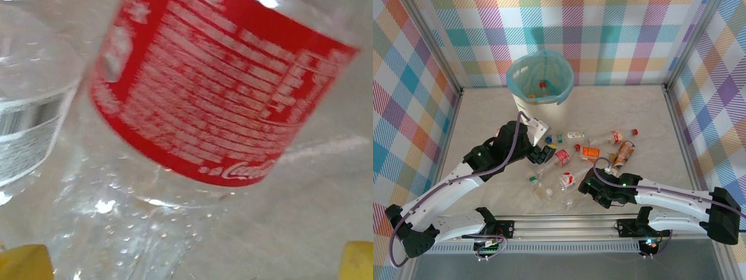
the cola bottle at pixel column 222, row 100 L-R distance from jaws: 6mm to the right
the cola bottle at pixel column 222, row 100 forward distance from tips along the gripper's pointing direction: 9mm
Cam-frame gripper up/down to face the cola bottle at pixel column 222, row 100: Up
